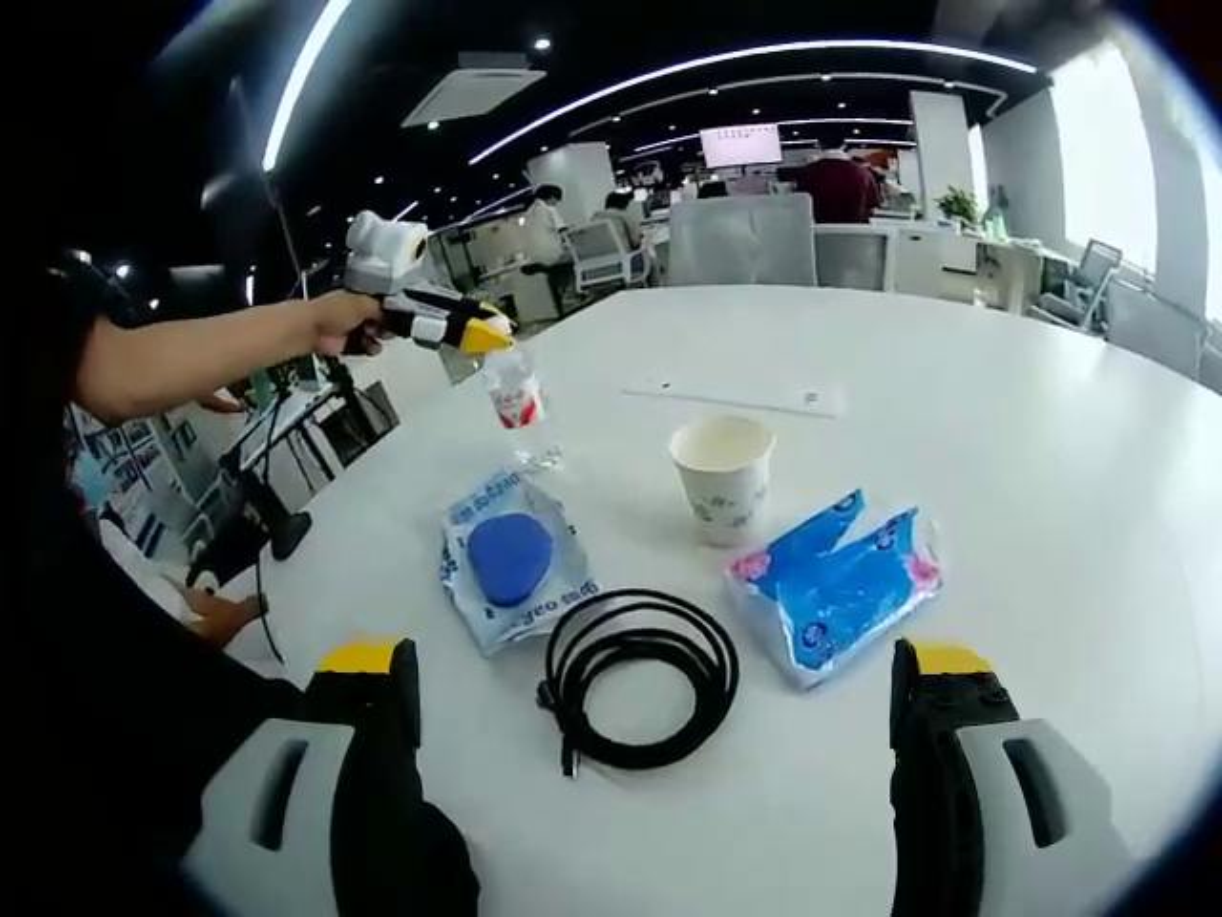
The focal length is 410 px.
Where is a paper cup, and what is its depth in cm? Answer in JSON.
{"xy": [718, 453], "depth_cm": 29.5}
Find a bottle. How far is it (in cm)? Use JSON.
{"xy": [510, 377], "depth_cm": 38.1}
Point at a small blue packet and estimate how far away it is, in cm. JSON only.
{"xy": [816, 600], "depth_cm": 22.5}
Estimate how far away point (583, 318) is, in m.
1.02
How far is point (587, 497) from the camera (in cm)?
40.6
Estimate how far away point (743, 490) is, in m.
0.28
